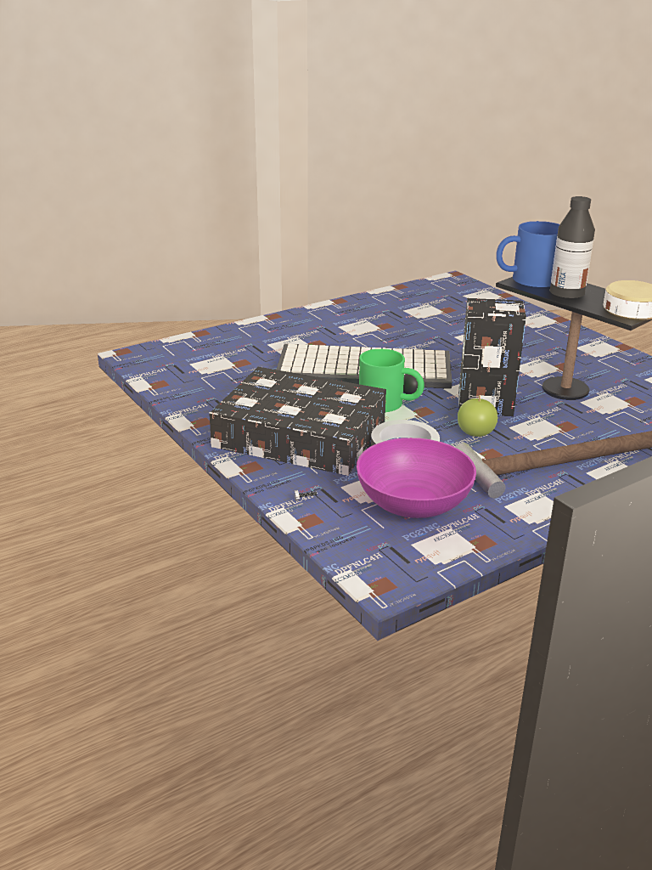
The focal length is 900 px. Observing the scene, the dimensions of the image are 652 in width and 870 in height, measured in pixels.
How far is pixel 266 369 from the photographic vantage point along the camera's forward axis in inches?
57.08

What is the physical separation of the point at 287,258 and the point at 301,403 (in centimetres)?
133.3

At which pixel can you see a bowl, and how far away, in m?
[416, 476], 1.265 m

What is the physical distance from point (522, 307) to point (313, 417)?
14.57 inches

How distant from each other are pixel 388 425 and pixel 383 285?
2367 millimetres

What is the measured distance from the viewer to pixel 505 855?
0.902 m

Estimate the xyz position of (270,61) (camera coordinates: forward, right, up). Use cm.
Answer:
(235.7, -14.5, 97.3)

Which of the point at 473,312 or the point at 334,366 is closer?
the point at 473,312

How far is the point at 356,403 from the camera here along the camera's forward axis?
1350mm

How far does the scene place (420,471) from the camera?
4.156 feet

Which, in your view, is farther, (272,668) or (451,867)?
(272,668)

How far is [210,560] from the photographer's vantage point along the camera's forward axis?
89.74 inches

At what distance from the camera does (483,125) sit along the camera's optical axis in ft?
11.087

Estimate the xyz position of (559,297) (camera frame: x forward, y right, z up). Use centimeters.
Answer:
(142.9, 37.0, 21.7)

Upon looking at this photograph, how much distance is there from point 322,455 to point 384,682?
815 mm

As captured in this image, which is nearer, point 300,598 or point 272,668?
point 272,668

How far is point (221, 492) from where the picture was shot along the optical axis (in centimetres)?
255.1

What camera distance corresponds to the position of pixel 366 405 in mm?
1343

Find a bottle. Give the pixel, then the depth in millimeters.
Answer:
(573, 251), 1391 millimeters
